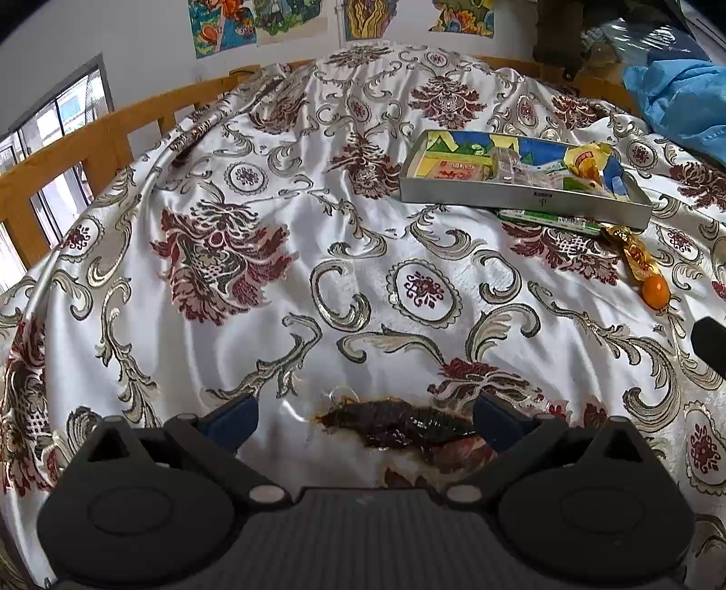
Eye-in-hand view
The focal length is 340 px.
Can you see a green packet? Reply YES or NO.
Answer: YES
Find the grey tin tray. Give the pixel, then the depth in centimeters.
Answer: (522,195), 36.7 cm
Does the photo show a gold wrapper? Reply YES or NO.
Answer: YES
How far is it from the patterned cloth at (254,318) over to the spot at (235,249)?
Answer: 9.8 cm
Find the difference in distance from the camera, the spot at (597,237) versus the spot at (251,425).
Answer: 20.1 cm
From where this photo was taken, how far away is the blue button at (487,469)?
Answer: Not in view
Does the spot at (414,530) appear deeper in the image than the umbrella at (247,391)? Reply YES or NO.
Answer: No umbrella in view
